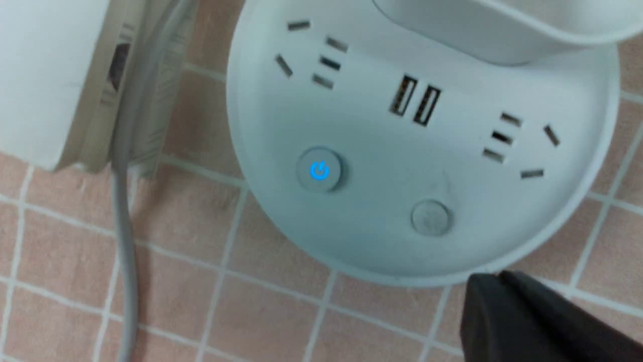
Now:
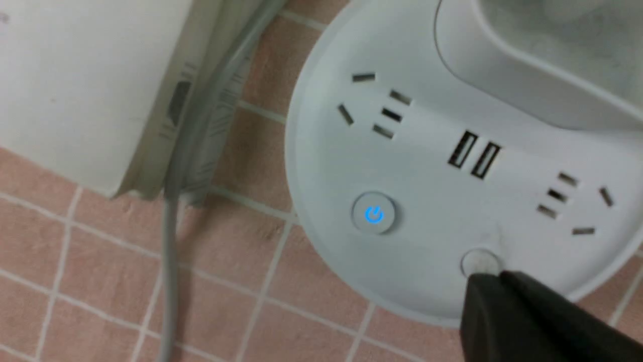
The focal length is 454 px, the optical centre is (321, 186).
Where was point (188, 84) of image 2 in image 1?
[127, 46]
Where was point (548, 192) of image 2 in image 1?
[492, 134]
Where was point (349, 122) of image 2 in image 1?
[288, 74]
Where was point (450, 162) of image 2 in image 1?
[392, 110]
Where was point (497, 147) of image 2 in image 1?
[437, 90]
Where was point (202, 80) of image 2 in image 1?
[140, 45]
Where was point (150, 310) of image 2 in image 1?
[111, 291]
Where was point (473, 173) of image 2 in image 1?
[415, 120]
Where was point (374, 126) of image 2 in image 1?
[314, 77]
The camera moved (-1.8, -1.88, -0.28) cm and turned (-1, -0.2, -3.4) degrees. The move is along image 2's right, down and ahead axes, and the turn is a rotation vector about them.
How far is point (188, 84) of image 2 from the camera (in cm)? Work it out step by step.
Match in image 1: (127, 46)
Lens distortion: small
Without the rotation = (127, 46) rotated by (1, 0.2, 3.4) degrees = (137, 26)
Parallax in y = 26 - 84 = -58 px
Pixels from centre = 26 - 186 = -160 px
Depth = (focal length * move down - pixels from centre * move ahead) / parallax = (454 * (-1.88) - (-160) * (-0.28)) / (-58) = (-853.52 - 44.8) / (-58) = -898.32 / (-58) = 15.5 cm
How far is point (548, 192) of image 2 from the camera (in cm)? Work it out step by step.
Match in image 1: (492, 134)
Lens distortion: small
Without the rotation = (492, 134) rotated by (1, 0.2, 3.4) degrees = (497, 136)
Parallax in y = 136 - 192 = -56 px
Pixels from centre = 136 - 186 = -50 px
Depth = (focal length * move down - pixels from centre * move ahead) / parallax = (454 * (-1.88) - (-50) * (-0.28)) / (-56) = (-853.52 - 14) / (-56) = -867.52 / (-56) = 15.5 cm
